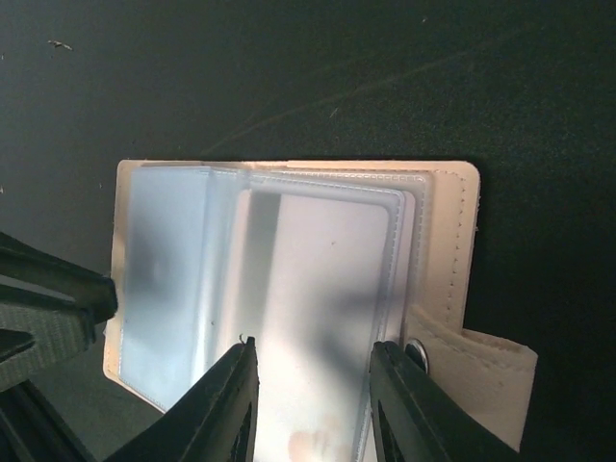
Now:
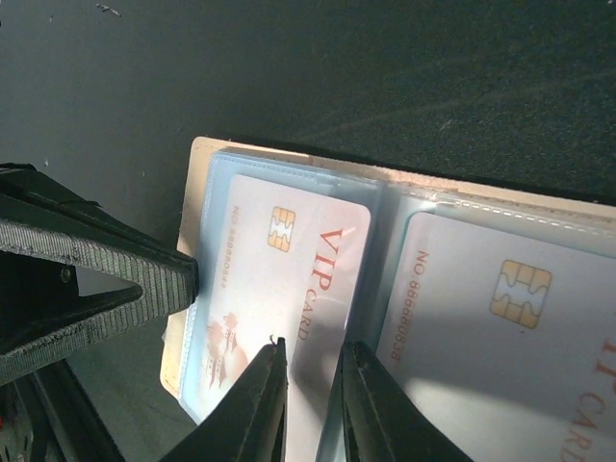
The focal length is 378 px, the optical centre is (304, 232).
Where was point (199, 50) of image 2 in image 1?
[145, 74]
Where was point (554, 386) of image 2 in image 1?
[413, 284]
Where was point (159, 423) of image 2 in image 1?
[124, 410]
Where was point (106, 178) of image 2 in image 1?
[64, 195]
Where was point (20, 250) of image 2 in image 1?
out of view
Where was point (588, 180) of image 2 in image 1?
[424, 139]
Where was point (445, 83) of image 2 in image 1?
[331, 82]
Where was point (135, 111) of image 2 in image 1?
[90, 131]
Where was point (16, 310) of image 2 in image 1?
out of view
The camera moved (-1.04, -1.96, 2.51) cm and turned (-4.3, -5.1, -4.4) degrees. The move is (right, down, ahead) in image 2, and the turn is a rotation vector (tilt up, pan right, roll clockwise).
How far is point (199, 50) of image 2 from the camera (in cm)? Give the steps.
Match in image 1: (145, 74)
Lens distortion: small
Corrected for the turn = (145, 74) rotated by (4.3, 5.1, 4.4) degrees = (192, 35)
Disparity in y = 35 - 50 = -15 px
Pixels from centre = 35 - 232 = -197 px
Depth = (focal length * move down - pixels from centre * move ahead) / disparity = (378 * (-1.96) - (-197) * 2.51) / (-15) = (-740.88 - (-494.47)) / (-15) = -246.41 / (-15) = 16.4 cm
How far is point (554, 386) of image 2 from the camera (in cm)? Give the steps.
Match in image 1: (413, 284)
Lens distortion: small
Corrected for the turn = (413, 284) rotated by (4.3, 5.1, 4.4) degrees = (446, 266)
Disparity in y = 266 - 386 = -120 px
Pixels from centre = 266 - 232 = 34 px
Depth = (focal length * move down - pixels from centre * move ahead) / disparity = (378 * (-1.96) - 34 * 2.51) / (-120) = (-740.88 - 85.34) / (-120) = -826.22 / (-120) = 6.9 cm
